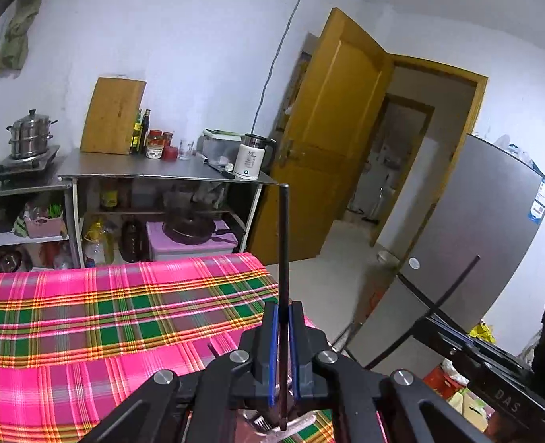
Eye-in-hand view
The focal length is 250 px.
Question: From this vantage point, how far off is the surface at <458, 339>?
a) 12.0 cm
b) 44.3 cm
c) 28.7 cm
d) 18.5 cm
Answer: a

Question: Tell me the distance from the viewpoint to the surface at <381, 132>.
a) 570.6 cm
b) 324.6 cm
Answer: b

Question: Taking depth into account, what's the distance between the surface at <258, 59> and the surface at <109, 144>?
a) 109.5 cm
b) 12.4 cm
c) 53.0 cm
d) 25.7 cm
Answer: a

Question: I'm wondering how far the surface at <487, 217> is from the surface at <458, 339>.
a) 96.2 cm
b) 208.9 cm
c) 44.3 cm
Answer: a

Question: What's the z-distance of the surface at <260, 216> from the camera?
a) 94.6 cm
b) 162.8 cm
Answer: b

